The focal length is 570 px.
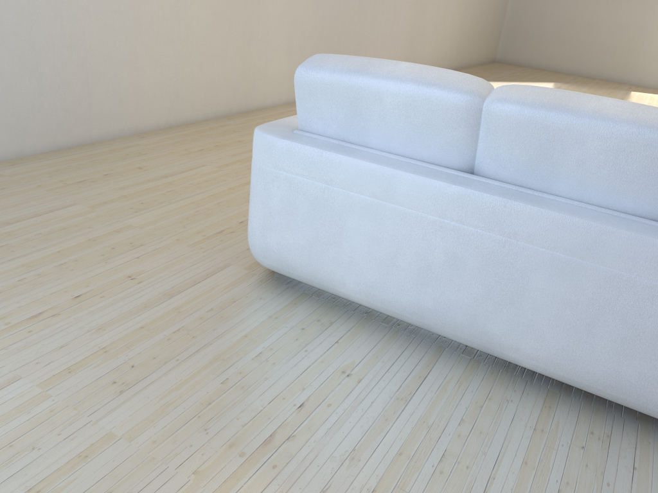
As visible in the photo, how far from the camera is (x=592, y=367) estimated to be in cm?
162

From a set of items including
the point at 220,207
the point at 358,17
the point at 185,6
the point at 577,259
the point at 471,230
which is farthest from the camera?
the point at 358,17

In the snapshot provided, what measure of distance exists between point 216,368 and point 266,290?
0.50m

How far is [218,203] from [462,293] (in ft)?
4.90

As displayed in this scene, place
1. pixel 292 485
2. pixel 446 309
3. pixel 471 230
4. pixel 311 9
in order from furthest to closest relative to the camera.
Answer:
pixel 311 9
pixel 446 309
pixel 471 230
pixel 292 485

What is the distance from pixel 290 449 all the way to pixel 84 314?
860mm

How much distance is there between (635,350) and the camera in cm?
154

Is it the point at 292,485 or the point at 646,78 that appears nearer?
the point at 292,485

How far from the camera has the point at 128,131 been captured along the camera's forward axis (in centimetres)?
372

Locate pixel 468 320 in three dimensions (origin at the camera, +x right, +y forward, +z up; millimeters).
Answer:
(431, 1765, -228)

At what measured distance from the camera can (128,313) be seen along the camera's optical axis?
1873mm

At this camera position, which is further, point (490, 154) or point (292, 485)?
point (490, 154)

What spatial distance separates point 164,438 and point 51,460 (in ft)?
0.82

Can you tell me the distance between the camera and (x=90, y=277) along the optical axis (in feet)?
6.74

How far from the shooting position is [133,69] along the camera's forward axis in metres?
3.61

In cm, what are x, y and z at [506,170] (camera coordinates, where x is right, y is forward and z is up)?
(52, 169, 23)

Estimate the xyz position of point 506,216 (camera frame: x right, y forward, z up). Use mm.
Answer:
(498, 1603, 84)

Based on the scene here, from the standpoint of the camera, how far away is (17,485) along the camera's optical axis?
123 cm

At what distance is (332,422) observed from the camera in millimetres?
1519

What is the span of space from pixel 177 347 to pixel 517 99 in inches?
48.3

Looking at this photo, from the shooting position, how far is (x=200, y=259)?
2.27 metres

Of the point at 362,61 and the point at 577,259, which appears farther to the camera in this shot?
the point at 362,61

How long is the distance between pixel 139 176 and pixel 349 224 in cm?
164
